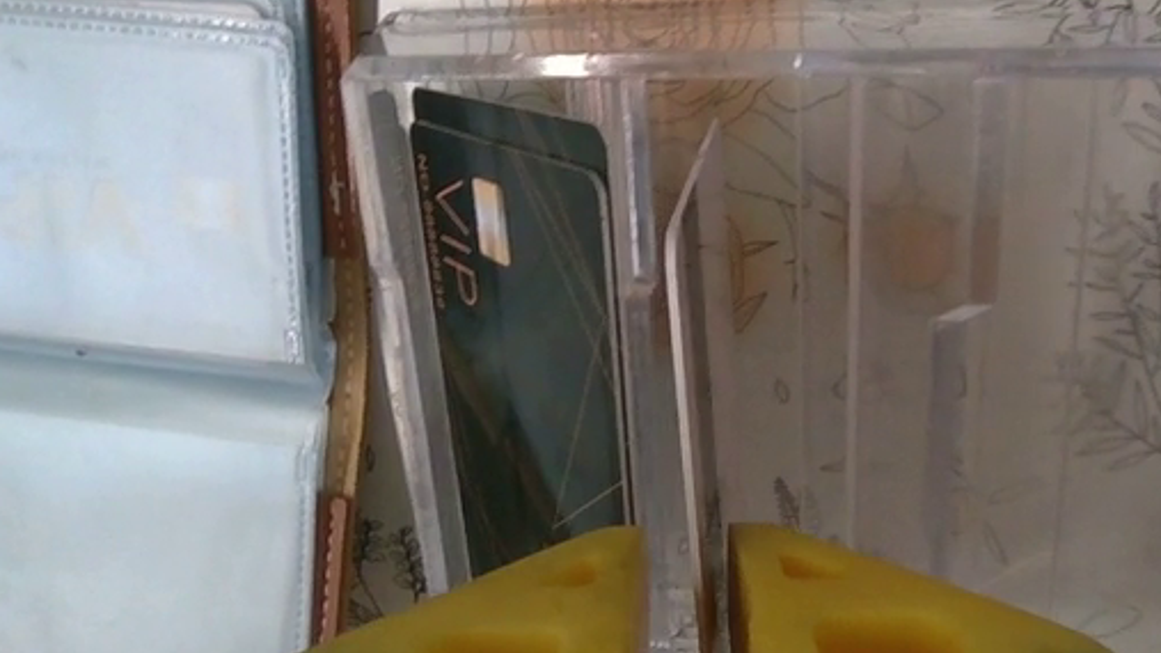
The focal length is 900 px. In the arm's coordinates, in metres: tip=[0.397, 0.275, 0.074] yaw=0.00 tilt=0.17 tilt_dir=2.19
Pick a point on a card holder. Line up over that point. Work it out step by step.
Card holder: at (124, 342)
Where the gripper would land: (717, 340)
Error right in the image ≈ -0.100 m
Error up in the image ≈ 0.001 m
Image right, in the arm's axes = (cos(yaw), sin(yaw)) = (cos(0.00), sin(0.00)) = (1.000, 0.000)
Image up, in the arm's axes = (-sin(yaw), cos(yaw)) = (0.000, 1.000)
Move = error right * image right + error up * image up = -0.100 * (1.000, 0.000) + 0.001 * (0.000, 1.000) = (-0.100, 0.001) m
New position = tip + move = (0.397, 0.275) + (-0.100, 0.001) = (0.297, 0.276) m
Length of the move = sqrt((-0.100)^2 + 0.001^2) = 0.100 m
Lined up before moving (within 0.02 m)? 0.100 >= 0.02, so no
